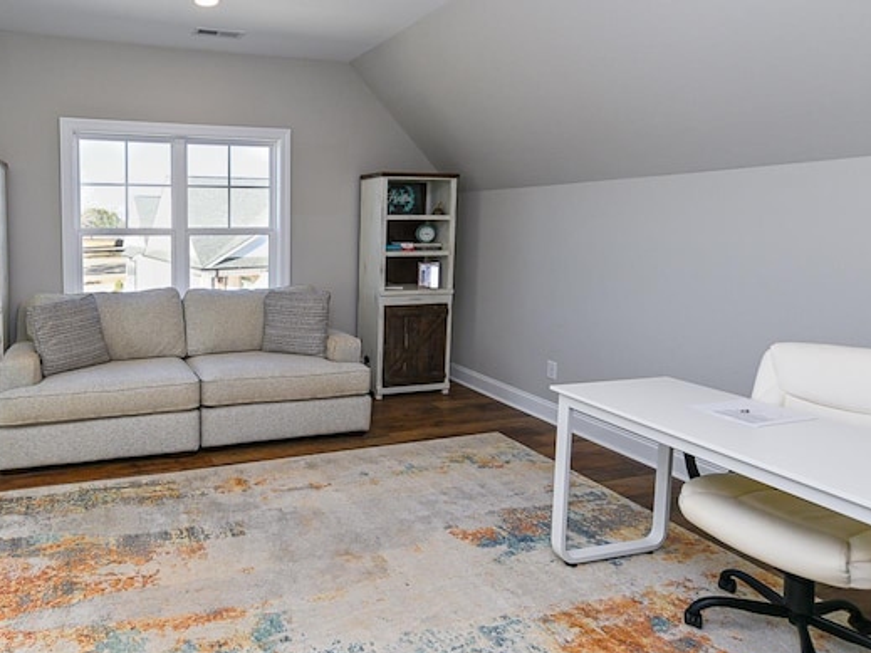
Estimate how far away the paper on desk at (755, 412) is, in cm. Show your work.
Opposite edges: (695, 407), (814, 418)
Actual size ≈ 39.5 cm
Size in pixels = √((814 - 695)² + (418 - 407)²) = 120 px
Focal length ≈ 740 px
Depth = focal length · actual size / size in pixels = 740 · 39.5 / 120 = 243.6 cm
